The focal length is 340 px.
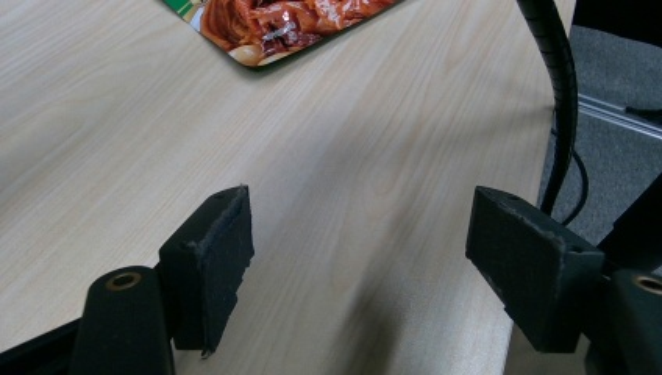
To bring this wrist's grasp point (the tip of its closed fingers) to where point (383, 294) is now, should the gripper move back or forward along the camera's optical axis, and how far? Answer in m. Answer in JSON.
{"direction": "forward", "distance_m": 0.026}

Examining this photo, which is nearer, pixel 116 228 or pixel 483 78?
pixel 116 228

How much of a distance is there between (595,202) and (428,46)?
0.981 meters

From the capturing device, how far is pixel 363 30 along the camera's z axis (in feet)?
0.759

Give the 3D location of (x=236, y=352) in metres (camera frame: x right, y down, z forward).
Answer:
(-0.035, 0.062, 0.126)

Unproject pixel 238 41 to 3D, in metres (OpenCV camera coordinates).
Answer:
(-0.058, -0.092, 0.211)

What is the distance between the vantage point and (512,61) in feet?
0.720

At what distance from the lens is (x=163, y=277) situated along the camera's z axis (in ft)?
0.223

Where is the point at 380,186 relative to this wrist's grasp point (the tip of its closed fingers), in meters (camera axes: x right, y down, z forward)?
(0.014, -0.008, 0.053)

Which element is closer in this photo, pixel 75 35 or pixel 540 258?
pixel 540 258

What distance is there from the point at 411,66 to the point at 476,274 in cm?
13.4

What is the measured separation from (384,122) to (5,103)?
0.692ft

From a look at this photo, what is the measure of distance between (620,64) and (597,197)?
64.5cm

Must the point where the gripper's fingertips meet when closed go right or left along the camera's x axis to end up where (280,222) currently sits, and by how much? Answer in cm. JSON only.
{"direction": "left", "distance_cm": 3.3}

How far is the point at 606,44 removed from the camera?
1.290m

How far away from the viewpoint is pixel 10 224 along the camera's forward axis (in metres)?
0.150

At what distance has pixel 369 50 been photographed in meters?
0.220

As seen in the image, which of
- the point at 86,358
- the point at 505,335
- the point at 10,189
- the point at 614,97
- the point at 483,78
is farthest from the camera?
the point at 614,97

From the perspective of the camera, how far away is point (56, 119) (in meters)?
0.182

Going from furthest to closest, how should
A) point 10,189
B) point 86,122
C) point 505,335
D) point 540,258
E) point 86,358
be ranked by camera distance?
1. point 86,122
2. point 10,189
3. point 505,335
4. point 540,258
5. point 86,358

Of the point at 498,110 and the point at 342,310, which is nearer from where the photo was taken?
the point at 342,310

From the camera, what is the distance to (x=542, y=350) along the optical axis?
0.071 metres

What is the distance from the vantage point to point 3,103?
0.187 meters

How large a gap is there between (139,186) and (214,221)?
0.353 feet

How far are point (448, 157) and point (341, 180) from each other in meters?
0.059

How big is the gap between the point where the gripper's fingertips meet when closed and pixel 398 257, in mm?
46

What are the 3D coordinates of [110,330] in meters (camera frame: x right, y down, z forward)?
(-0.035, 0.022, 0.053)
